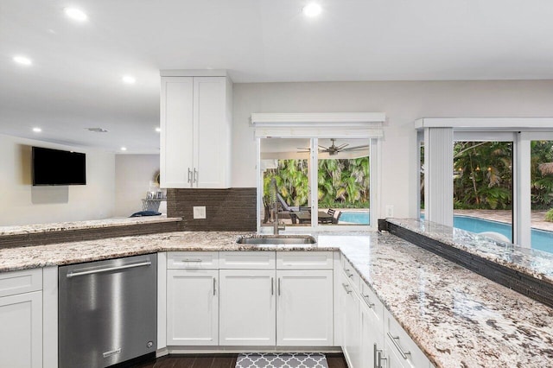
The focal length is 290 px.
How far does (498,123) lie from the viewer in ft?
9.14

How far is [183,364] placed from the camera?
219 cm

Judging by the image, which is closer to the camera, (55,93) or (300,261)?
(300,261)

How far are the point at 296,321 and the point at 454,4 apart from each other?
2.35 meters

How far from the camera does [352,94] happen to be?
2.90m

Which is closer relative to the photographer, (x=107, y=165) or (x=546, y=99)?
(x=546, y=99)

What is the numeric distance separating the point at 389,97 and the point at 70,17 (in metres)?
2.65

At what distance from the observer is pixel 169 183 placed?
2.62 m

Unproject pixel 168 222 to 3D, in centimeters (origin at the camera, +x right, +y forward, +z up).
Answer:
(-106, 285, -38)

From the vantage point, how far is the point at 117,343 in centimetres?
204

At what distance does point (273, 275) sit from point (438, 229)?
1322 mm

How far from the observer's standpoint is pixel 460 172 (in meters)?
2.98

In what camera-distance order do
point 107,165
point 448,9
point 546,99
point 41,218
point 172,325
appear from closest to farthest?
point 448,9
point 172,325
point 546,99
point 41,218
point 107,165

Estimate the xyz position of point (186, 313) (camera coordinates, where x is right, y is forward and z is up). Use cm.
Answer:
(-69, 223, -99)

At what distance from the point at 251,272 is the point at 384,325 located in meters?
1.16

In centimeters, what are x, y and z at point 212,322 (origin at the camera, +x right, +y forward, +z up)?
(-50, 224, -107)

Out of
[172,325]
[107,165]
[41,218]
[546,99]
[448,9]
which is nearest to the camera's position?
[448,9]

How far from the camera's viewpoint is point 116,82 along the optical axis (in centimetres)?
286

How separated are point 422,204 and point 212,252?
6.86ft

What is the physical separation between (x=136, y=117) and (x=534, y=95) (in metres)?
4.90

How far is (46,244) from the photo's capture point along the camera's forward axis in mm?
2281

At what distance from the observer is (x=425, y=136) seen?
284 centimetres

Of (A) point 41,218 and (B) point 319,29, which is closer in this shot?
(B) point 319,29
